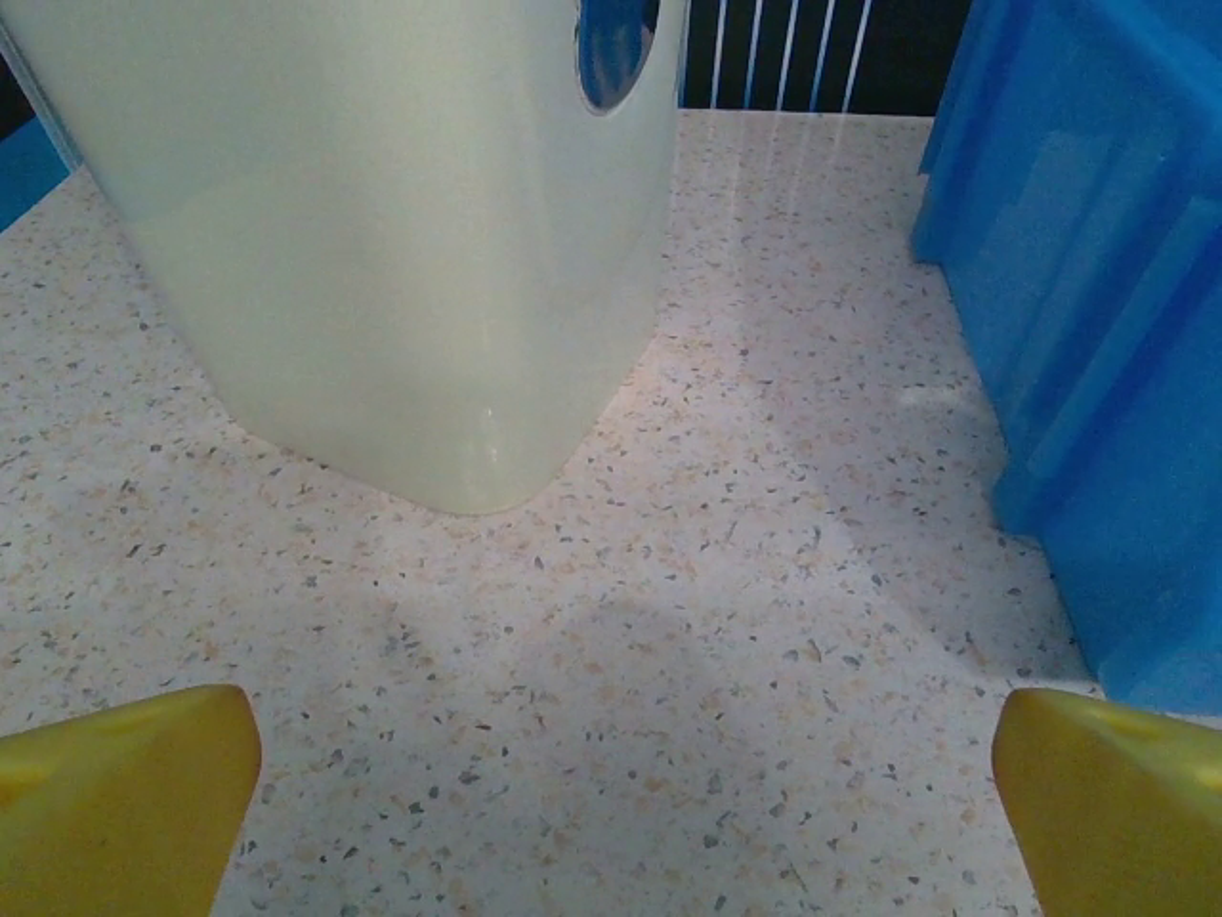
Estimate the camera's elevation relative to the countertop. The camera is at 6.5 in.
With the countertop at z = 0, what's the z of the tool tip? The drop is 2.9 in.
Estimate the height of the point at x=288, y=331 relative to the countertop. Its height is 2.1 in.
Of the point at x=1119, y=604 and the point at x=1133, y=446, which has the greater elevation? It's the point at x=1133, y=446.
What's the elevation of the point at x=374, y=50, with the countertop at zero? Its height is 4.9 in.
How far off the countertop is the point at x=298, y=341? Its height is 2.1 in.
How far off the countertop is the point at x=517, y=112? It's 4.3 in up.
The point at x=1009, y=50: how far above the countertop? Its height is 3.4 in.
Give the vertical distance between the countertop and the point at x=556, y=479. Its height is 0.0 in.
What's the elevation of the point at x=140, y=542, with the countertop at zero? Its height is 0.0 in.
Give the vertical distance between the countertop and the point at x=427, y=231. Its height is 3.6 in.
